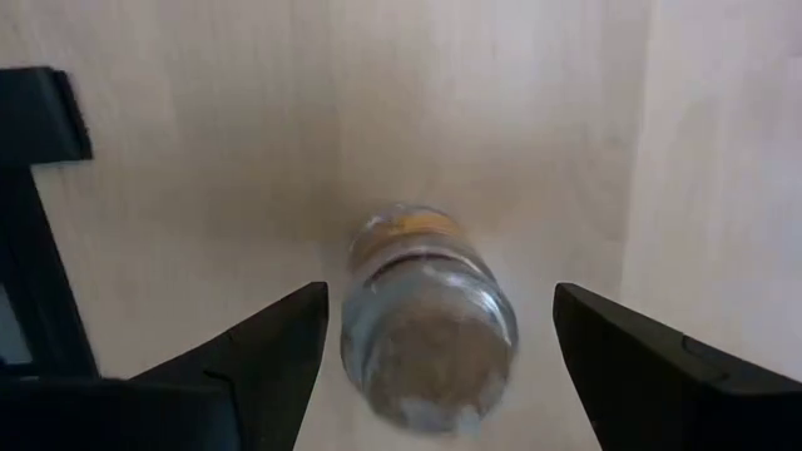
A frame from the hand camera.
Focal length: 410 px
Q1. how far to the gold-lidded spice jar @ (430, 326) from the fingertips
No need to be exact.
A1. approximately 3 cm

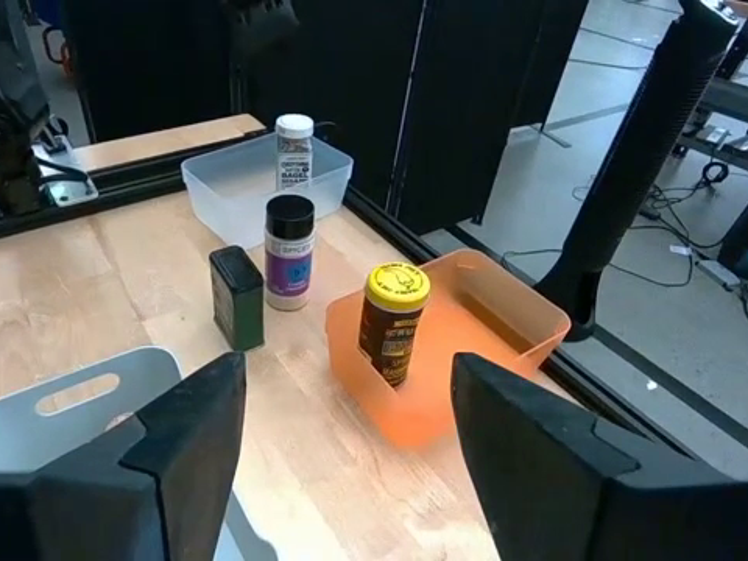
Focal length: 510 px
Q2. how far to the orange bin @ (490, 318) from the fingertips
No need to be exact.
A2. approximately 43 cm

